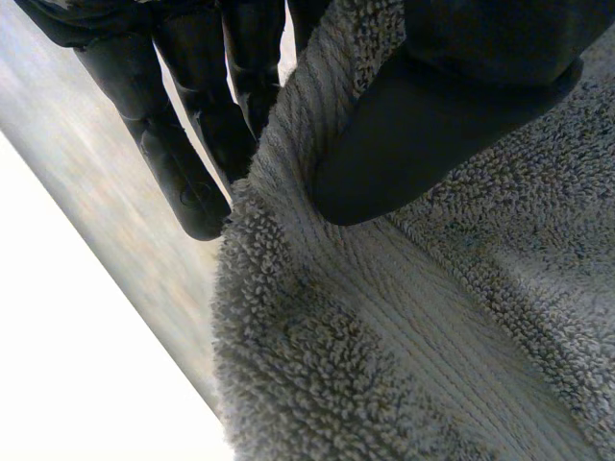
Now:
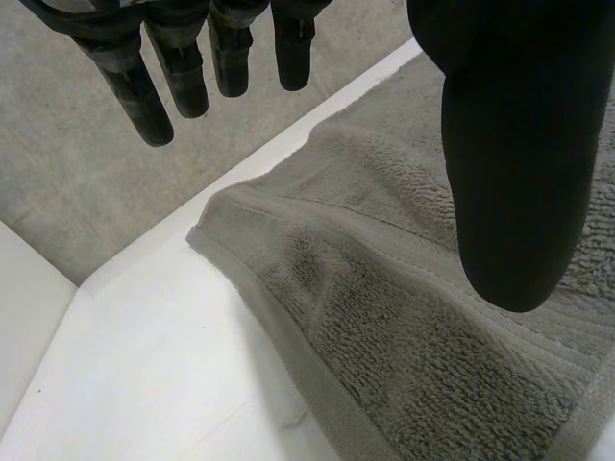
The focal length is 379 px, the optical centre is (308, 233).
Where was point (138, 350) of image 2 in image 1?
out of view
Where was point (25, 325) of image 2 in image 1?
out of view
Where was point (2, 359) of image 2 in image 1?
out of view
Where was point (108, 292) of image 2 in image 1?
out of view
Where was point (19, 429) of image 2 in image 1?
out of view
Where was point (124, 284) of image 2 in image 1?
out of view
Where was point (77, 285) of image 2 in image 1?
out of view
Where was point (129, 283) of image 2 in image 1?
out of view
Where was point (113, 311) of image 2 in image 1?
out of view
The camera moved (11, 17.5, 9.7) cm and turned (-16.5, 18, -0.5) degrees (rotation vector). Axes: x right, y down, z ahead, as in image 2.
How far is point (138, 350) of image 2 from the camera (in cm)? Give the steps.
In image 1: out of view, so can't triangulate
Depth by eye ≈ 30.9 cm
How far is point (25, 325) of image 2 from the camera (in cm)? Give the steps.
In image 1: out of view, so can't triangulate
Depth by eye ≈ 46.3 cm
